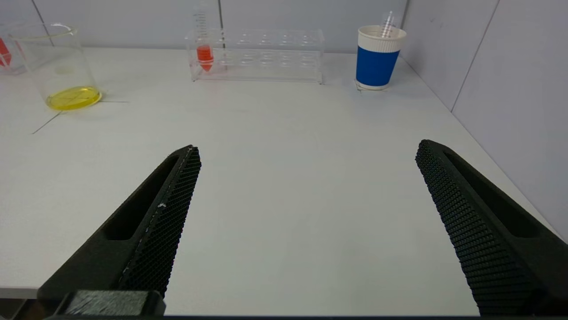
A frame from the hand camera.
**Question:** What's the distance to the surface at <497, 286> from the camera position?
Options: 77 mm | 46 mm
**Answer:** 77 mm

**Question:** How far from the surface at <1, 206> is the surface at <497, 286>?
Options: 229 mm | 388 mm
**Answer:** 388 mm

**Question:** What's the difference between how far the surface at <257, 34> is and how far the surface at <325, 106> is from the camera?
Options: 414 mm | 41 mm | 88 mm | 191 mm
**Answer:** 191 mm

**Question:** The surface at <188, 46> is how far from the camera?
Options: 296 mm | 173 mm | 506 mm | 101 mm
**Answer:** 506 mm

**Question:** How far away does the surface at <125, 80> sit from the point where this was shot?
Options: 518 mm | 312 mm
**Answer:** 518 mm

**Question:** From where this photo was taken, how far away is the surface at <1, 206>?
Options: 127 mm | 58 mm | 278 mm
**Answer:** 278 mm

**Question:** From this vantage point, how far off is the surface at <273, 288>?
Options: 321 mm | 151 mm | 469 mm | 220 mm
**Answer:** 220 mm

